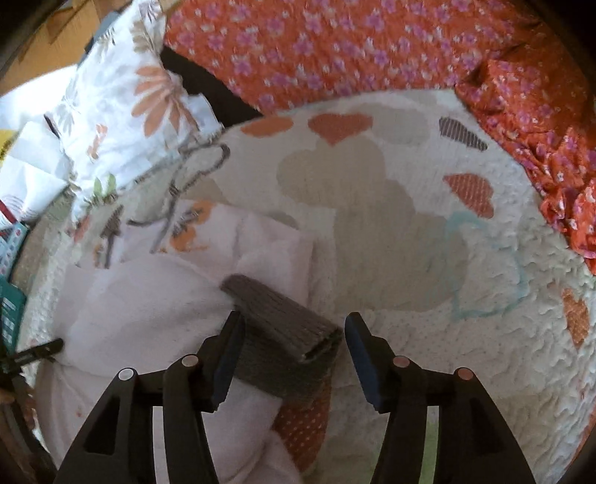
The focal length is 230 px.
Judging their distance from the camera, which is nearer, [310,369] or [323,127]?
[310,369]

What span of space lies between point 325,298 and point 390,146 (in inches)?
7.23

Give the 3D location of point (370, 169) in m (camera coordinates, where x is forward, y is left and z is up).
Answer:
(0.205, -0.075, 0.085)

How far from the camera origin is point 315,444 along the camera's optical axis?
101 millimetres

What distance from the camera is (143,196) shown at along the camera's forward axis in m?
0.303

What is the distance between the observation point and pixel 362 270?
15.9cm

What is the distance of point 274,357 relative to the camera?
0.380 ft

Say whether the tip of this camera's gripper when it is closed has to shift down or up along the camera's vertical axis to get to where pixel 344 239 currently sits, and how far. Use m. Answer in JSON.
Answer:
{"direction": "up", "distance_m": 0.050}

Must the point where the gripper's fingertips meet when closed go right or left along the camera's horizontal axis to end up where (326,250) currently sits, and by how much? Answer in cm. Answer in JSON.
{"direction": "right", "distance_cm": 2.3}

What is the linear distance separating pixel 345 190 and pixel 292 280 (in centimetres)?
10.1

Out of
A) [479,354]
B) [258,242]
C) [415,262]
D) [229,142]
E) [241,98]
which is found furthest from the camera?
[241,98]

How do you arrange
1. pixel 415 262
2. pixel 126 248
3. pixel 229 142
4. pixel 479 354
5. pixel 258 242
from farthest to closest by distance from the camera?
1. pixel 229 142
2. pixel 126 248
3. pixel 258 242
4. pixel 415 262
5. pixel 479 354

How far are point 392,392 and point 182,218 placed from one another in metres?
0.229

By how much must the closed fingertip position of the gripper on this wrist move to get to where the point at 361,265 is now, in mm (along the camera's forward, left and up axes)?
(32, -48, 30)

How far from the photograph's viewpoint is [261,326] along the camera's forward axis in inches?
4.58

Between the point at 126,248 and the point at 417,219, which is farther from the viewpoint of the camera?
the point at 126,248

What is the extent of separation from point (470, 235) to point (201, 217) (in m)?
0.245

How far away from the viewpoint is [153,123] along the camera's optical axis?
282mm

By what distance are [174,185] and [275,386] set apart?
0.293 meters

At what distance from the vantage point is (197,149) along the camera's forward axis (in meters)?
0.321

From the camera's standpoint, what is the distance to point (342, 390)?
0.389 feet

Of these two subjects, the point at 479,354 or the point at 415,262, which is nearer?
the point at 479,354

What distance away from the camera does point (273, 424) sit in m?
0.113

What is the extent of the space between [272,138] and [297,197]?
12.6cm

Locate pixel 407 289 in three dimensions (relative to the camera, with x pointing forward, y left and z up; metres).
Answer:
(0.143, -0.078, -0.023)

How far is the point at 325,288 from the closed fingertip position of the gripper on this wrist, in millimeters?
38

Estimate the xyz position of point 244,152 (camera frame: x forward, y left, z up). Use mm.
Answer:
(273, 64, 135)
